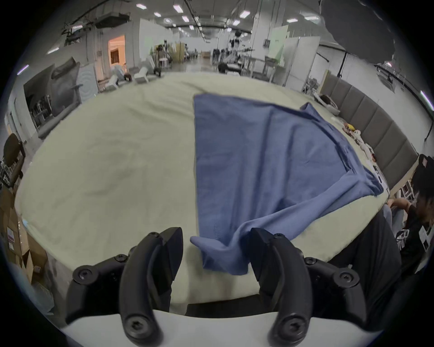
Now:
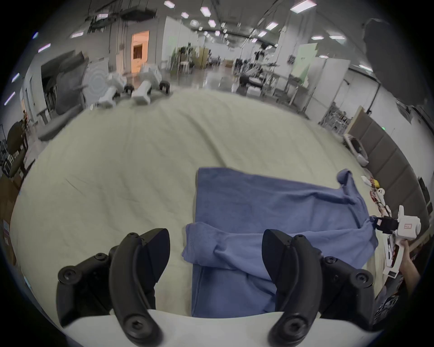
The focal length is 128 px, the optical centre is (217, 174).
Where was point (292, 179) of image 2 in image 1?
[255, 101]
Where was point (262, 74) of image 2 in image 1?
[240, 60]
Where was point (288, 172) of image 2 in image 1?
[253, 99]
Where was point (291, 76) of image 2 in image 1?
[266, 57]
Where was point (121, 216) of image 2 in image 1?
[149, 114]
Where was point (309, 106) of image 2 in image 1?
[288, 82]
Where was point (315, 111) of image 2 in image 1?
[293, 86]
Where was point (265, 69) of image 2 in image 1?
[242, 54]
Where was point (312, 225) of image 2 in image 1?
[273, 116]
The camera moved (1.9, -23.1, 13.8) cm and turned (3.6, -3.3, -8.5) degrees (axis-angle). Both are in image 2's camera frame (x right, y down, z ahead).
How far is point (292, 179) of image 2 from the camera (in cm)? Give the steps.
Same point in image 1: (255, 101)
Lens distortion: too large to triangulate
Depth ~ 28.3 cm
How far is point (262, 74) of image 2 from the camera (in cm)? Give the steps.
Same point in image 1: (240, 60)
Lens distortion: too large to triangulate
Depth ~ 290.4 cm
